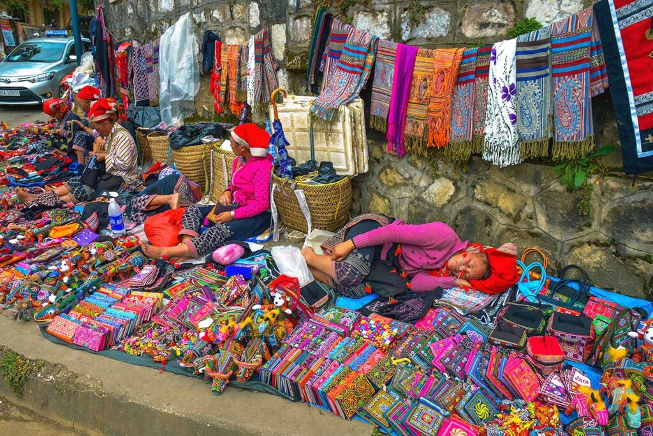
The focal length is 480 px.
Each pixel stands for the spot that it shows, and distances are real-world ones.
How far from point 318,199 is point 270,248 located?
0.69m

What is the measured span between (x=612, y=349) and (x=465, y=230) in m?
1.52

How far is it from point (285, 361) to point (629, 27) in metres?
2.87

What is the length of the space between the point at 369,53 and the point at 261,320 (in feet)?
7.96

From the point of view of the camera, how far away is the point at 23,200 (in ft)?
17.7

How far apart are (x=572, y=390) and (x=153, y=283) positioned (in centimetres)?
302

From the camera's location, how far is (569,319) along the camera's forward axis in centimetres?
299

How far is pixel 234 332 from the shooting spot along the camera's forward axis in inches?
115

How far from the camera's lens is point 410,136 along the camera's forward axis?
3.94 meters

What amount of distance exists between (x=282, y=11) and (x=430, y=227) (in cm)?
298

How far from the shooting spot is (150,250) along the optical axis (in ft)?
13.9

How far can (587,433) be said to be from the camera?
92.0 inches

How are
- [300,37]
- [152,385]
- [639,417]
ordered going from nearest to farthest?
[639,417], [152,385], [300,37]

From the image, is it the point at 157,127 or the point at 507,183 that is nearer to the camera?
the point at 507,183

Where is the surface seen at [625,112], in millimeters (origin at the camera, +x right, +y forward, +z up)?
(1873, 2980, 664)

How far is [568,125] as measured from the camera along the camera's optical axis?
319 cm

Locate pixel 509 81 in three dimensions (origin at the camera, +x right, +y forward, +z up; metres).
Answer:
(1.29, 3.34, 0.96)

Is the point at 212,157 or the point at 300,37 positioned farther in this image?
the point at 212,157

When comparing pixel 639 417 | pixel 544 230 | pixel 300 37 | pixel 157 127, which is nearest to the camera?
pixel 639 417

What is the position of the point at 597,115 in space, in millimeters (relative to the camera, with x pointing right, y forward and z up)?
(1836, 3217, 695)

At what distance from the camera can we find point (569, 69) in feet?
10.3

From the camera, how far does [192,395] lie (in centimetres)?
274

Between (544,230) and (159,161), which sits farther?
(159,161)
